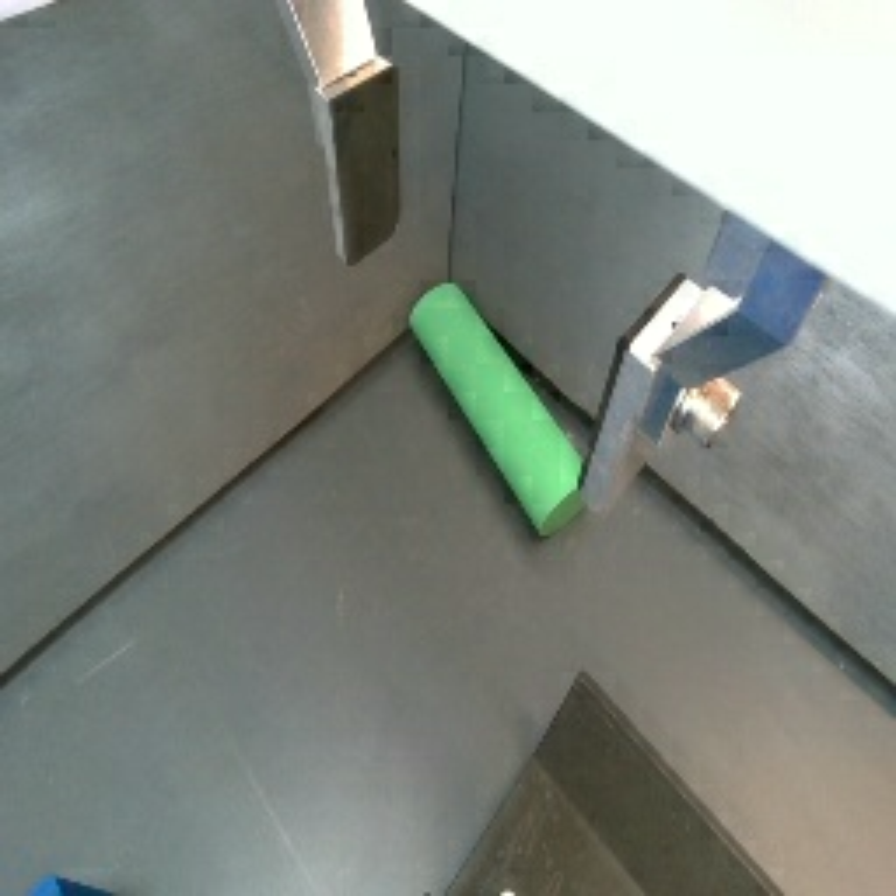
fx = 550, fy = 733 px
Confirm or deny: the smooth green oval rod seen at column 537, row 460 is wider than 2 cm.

Yes

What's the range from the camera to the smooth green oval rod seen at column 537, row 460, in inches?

About 12.5 in

